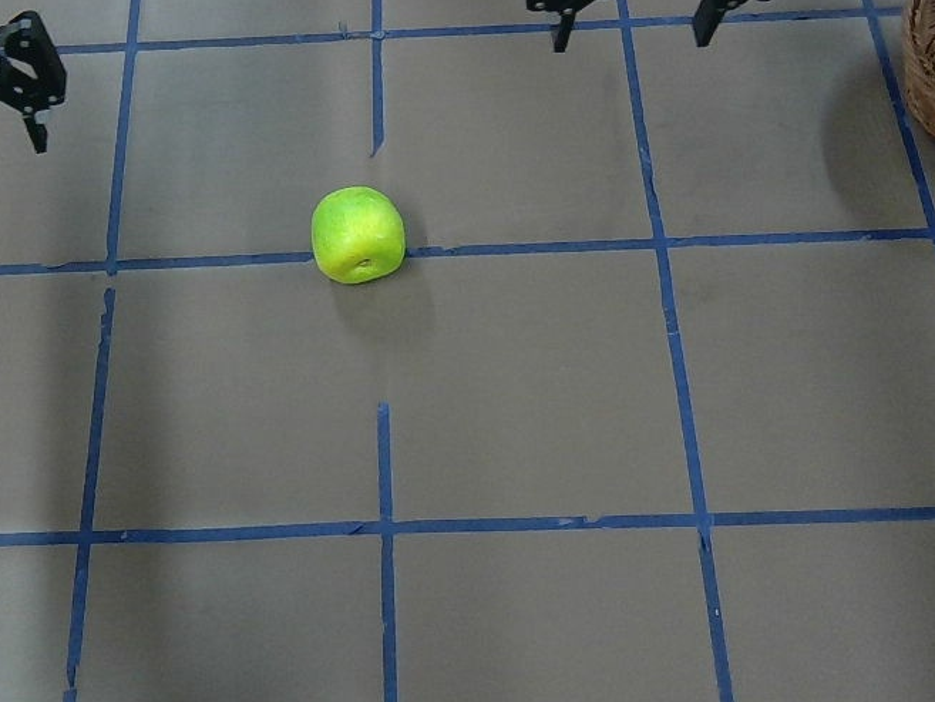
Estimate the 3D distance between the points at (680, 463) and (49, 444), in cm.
51.7
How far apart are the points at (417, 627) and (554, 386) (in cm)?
22.3
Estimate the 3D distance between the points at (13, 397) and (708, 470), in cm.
57.8
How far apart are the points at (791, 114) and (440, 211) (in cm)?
33.8
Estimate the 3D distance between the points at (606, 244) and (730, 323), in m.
0.123
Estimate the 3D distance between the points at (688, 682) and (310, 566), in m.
0.291
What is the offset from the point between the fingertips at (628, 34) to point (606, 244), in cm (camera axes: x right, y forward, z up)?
4.5, 23.4, -12.9
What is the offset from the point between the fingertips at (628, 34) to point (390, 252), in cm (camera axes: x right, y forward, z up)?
-14.7, 18.5, -13.7
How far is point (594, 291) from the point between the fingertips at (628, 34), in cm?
27.9
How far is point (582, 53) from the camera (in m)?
0.957
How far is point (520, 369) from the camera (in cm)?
83.4
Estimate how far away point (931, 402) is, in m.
0.803
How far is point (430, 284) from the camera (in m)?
0.869
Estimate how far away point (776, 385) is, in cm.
81.6
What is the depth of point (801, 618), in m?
0.743
